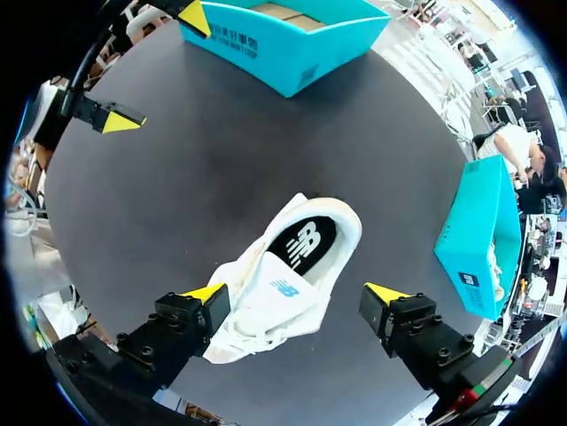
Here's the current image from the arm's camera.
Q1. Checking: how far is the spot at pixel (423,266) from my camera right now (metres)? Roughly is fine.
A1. 0.31 m

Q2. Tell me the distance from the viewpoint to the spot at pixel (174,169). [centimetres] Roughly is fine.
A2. 24 cm

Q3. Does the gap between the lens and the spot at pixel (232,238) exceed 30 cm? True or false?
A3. false

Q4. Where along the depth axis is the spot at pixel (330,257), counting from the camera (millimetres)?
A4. 213 mm

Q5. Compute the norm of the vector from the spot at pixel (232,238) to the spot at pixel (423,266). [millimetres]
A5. 367 mm

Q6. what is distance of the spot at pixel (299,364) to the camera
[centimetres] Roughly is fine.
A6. 26 cm

